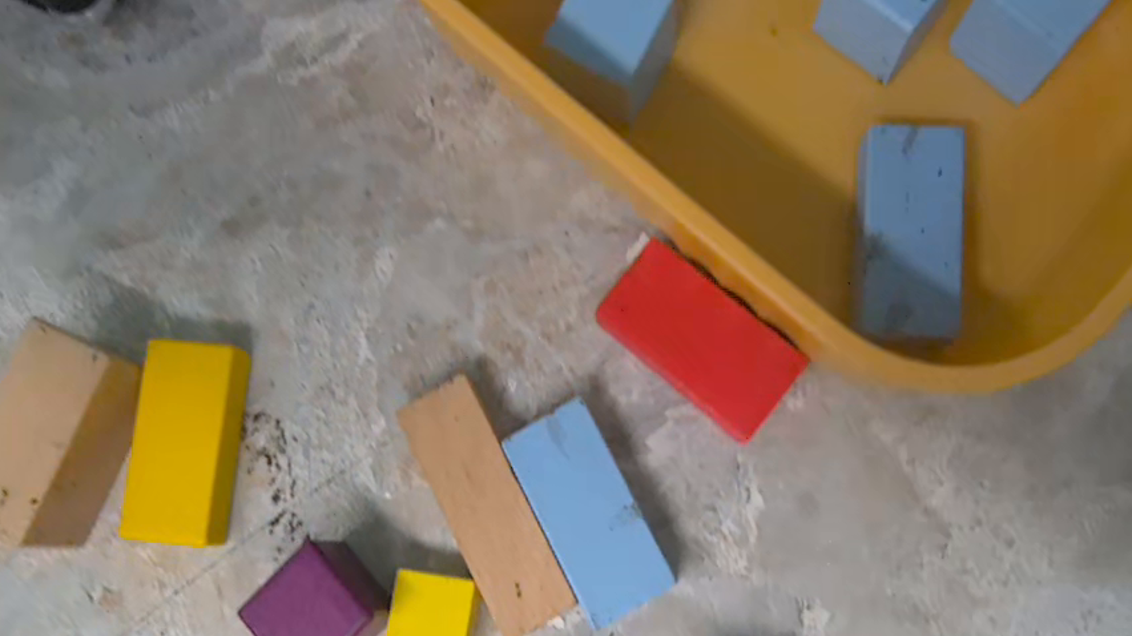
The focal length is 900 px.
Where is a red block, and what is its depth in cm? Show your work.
Pixel: (672, 317)
Endpoints: (621, 277), (779, 403)
Apparent size = √((779 - 621)² + (403 - 277)²) = 202 px
Actual size ≈ 6.0 cm
Depth = focal length · actual size / apparent size = 900 · 6.0 / 202 = 26.7 cm
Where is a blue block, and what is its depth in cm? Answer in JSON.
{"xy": [575, 488], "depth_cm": 26.9}
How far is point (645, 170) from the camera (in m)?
0.227
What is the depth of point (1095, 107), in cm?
28.2
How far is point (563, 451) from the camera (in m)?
0.271
